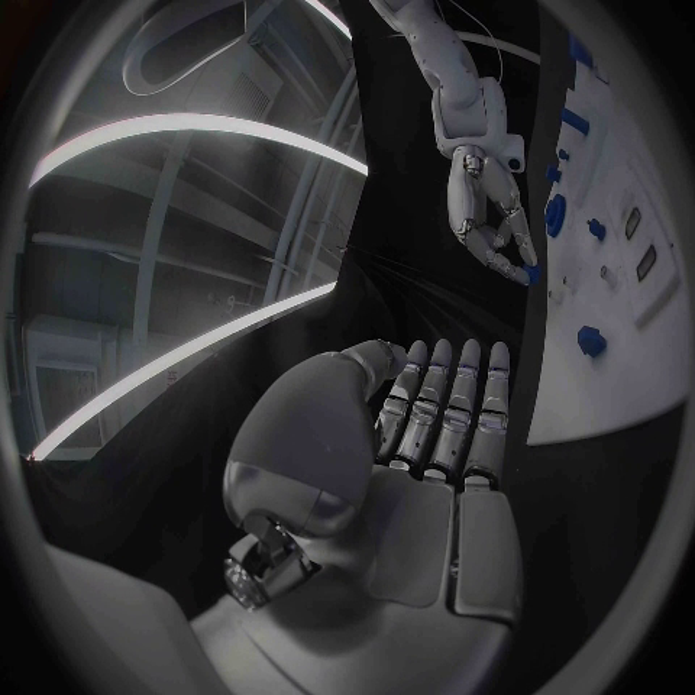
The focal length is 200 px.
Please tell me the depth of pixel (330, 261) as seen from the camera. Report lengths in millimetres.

3243 millimetres from the camera.

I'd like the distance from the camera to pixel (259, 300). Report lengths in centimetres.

It's about 239.5 centimetres away.

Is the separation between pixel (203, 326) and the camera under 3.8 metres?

Yes

